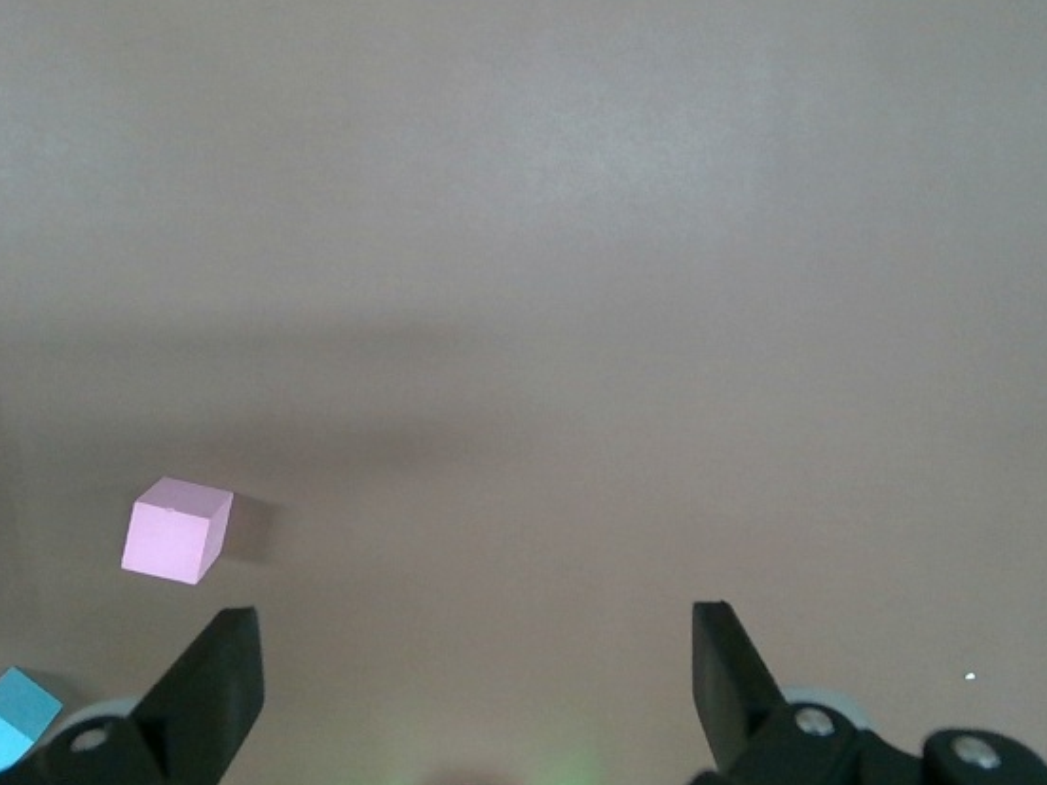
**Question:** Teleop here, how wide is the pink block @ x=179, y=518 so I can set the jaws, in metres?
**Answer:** In reality, the pink block @ x=179, y=518 is 0.074 metres wide.

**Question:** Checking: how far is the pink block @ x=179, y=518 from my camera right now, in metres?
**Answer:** From the lens, the pink block @ x=179, y=518 is about 0.590 metres away.

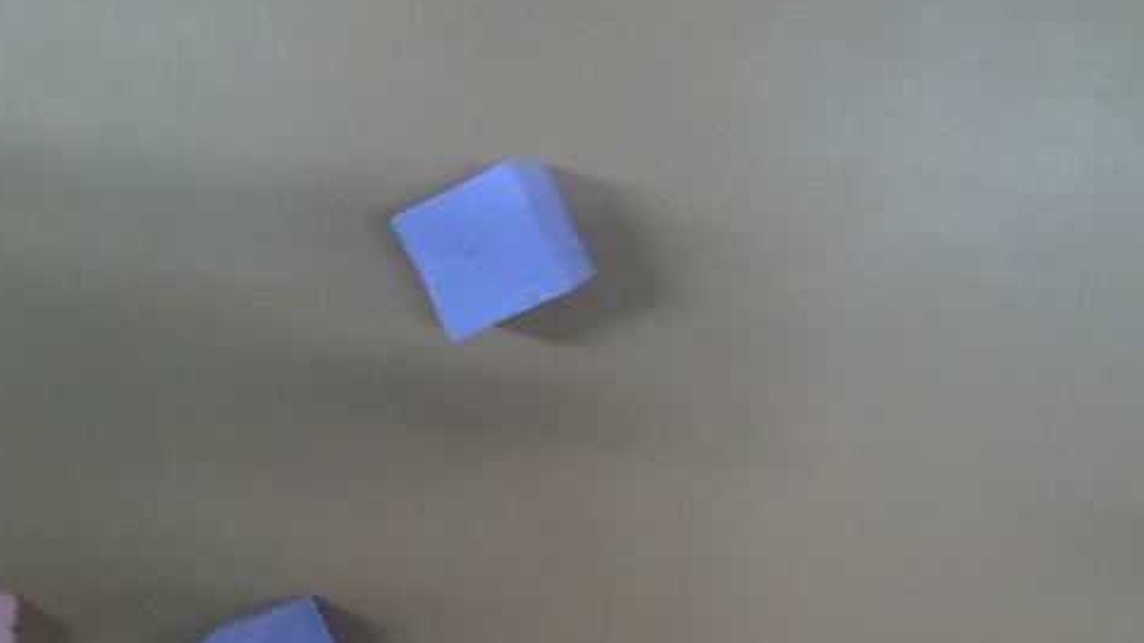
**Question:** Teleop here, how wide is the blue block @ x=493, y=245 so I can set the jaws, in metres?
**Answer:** In reality, the blue block @ x=493, y=245 is 0.071 metres wide.

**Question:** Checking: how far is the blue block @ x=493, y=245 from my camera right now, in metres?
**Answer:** From the lens, the blue block @ x=493, y=245 is about 0.373 metres away.

